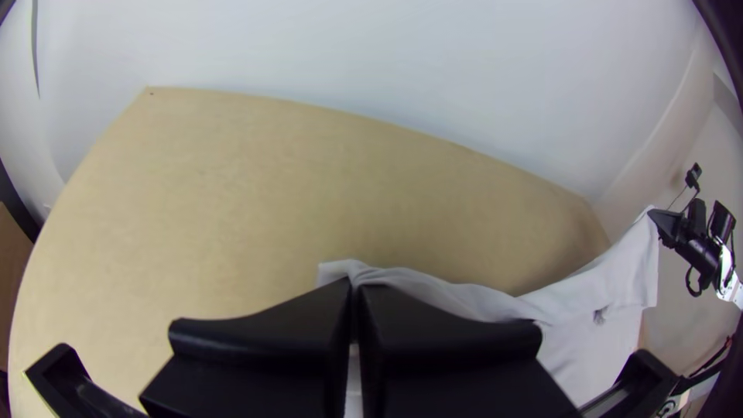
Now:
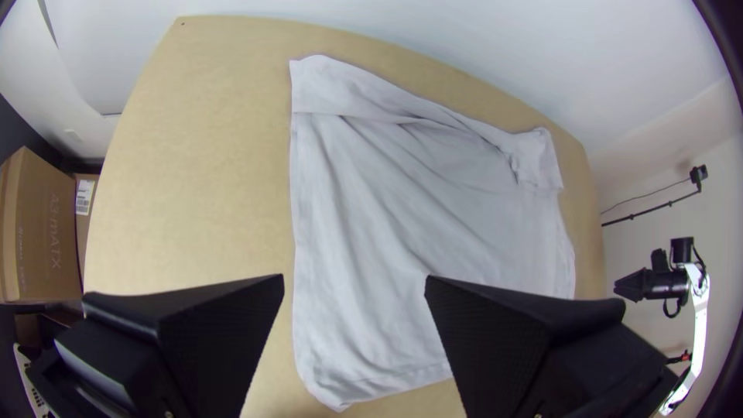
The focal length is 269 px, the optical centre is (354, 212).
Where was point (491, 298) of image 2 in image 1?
on the gripper
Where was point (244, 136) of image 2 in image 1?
[199, 226]
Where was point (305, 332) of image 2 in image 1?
out of view
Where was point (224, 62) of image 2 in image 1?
[187, 135]
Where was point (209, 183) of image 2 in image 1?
[148, 286]
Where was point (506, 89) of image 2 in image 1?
[507, 159]
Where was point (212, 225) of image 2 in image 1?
[149, 347]
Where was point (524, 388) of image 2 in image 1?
on the gripper
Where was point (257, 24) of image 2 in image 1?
[229, 98]
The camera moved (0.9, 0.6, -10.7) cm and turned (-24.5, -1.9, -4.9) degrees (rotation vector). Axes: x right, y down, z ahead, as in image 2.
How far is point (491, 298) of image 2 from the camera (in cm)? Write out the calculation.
Match in image 1: it moves with the camera, so can't triangulate
Depth ≈ 6.3 cm
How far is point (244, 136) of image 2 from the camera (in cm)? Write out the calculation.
Match in image 1: (199, 226)
Lens distortion: too large to triangulate
Depth ≈ 31.0 cm
